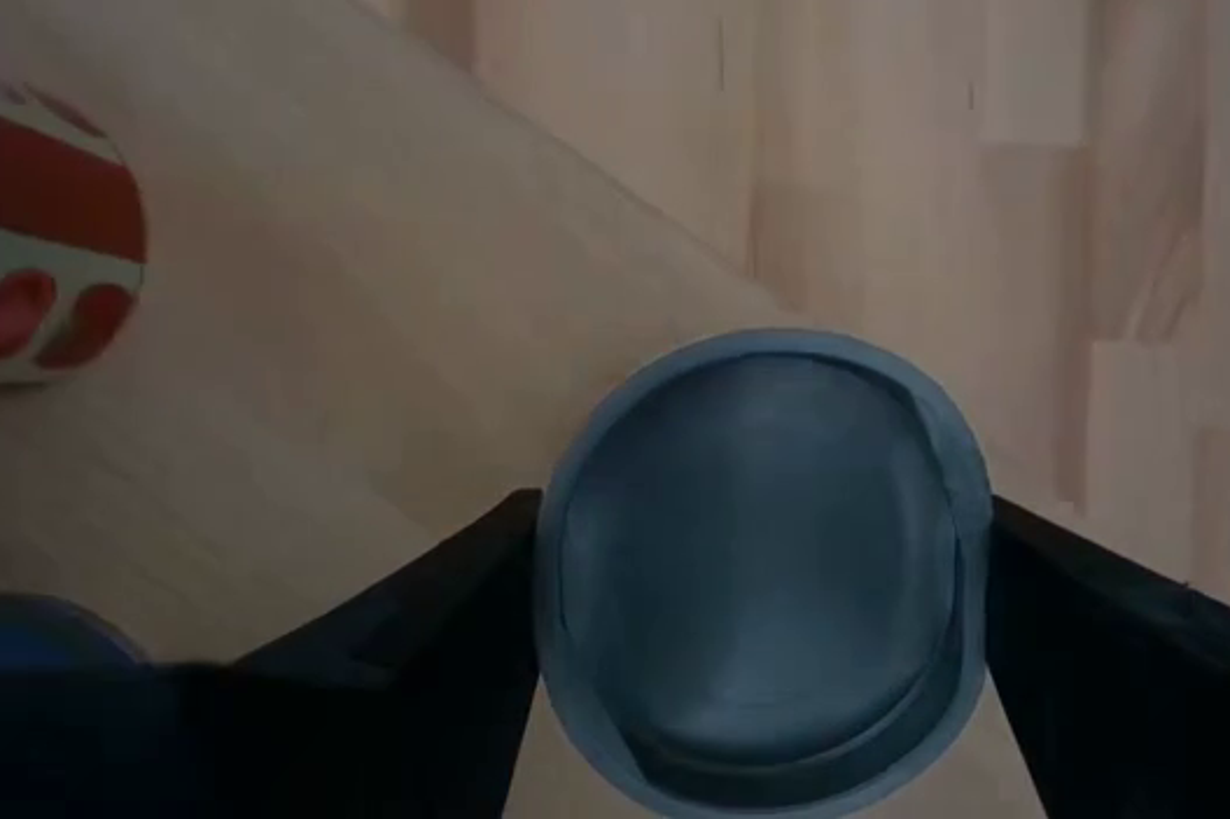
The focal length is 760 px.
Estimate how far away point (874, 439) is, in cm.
10.3
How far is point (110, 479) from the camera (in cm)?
14.7
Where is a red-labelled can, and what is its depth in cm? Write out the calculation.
Location: (50, 220)
Edges: (50, 96), (50, 376)
Span in pixels = 376 − 96 = 280 px
True span ≈ 5.0 cm
Depth = focal length × true span ÷ span in pixels = 760 × 5.0 ÷ 280 = 13.6 cm
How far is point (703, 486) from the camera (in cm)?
10.3
